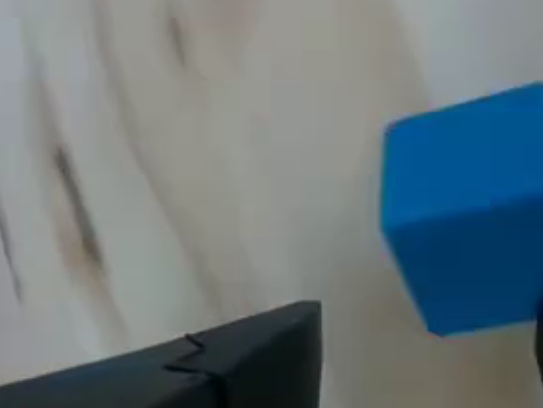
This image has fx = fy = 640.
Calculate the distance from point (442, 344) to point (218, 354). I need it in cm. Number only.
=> 5.1
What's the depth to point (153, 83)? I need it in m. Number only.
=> 0.143
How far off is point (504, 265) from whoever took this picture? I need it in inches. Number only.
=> 3.8
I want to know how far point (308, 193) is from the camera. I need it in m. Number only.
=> 0.127
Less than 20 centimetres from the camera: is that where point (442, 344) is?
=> yes
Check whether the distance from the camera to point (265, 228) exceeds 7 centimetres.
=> yes
